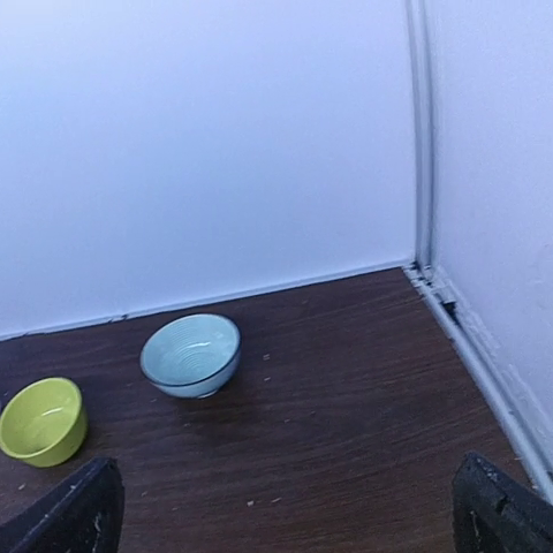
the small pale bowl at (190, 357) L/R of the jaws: left
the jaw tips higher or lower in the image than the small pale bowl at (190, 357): lower
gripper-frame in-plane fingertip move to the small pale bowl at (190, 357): left: 10.7 centimetres; down: 17.9 centimetres
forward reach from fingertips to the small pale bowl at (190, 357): 30.2 centimetres
